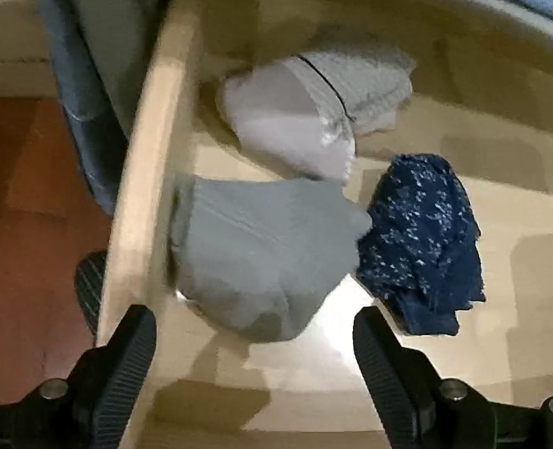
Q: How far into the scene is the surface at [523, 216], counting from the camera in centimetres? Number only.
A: 24.4
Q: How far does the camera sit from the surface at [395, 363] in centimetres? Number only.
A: 8.5
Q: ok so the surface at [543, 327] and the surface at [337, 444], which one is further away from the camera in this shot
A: surface at [543, 327]
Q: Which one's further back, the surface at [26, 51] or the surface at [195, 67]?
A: surface at [26, 51]
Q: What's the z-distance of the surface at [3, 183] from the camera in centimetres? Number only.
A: 48.6
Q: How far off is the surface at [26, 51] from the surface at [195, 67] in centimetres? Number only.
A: 39.4
